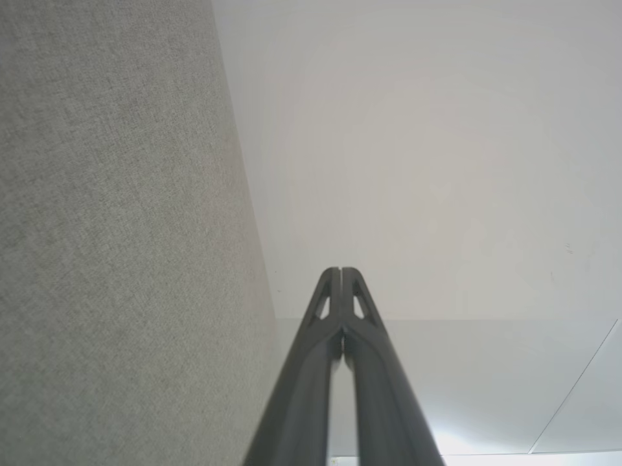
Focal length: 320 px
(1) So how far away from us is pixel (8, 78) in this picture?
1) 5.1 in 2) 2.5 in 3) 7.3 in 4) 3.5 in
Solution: 1) 5.1 in
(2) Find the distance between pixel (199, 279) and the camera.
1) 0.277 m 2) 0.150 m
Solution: 1) 0.277 m
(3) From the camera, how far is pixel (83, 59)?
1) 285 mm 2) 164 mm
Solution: 2) 164 mm
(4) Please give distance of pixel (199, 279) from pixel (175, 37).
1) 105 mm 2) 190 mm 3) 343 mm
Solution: 2) 190 mm
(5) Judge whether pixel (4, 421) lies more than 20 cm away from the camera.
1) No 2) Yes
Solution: 1) No
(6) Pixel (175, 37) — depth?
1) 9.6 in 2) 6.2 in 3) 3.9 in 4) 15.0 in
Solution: 1) 9.6 in
